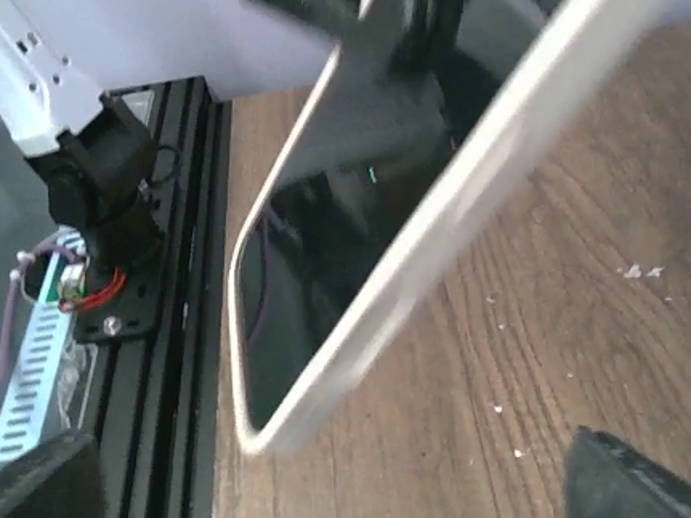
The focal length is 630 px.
1. Can you see whether pixel (509, 233) or pixel (290, 416) is farther from the camera?
pixel (509, 233)
2. So how far away from us is pixel (505, 473) in this picture?
~40 cm
3. Which one is farther, camera-wise: pixel (4, 79) or pixel (602, 497)?
pixel (4, 79)
